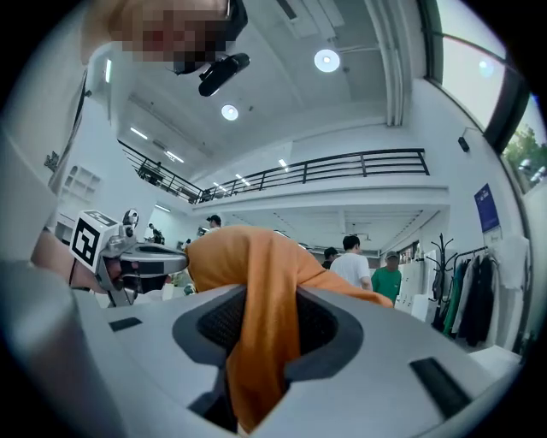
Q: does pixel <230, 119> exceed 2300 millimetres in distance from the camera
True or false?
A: True.
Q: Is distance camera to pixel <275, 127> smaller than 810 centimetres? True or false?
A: True.
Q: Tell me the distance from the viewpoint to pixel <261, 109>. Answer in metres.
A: 3.645 metres.
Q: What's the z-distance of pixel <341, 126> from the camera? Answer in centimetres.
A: 283.8 centimetres.
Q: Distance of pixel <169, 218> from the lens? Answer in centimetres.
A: 552.7 centimetres.
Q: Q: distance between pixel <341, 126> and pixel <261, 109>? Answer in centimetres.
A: 270.6 centimetres.
